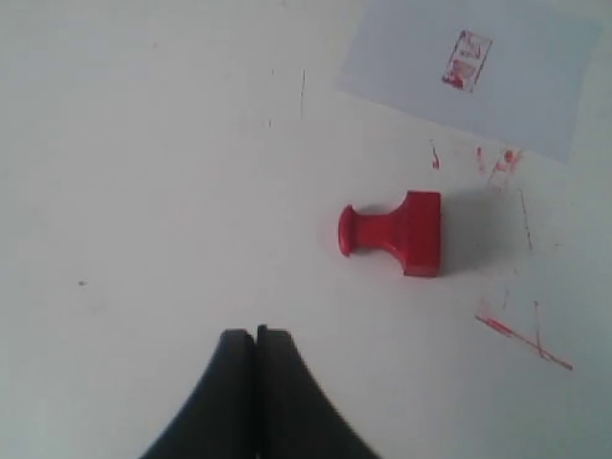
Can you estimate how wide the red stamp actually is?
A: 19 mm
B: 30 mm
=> A
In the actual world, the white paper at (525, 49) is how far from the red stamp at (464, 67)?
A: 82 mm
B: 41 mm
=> B
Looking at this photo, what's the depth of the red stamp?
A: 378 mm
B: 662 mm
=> A
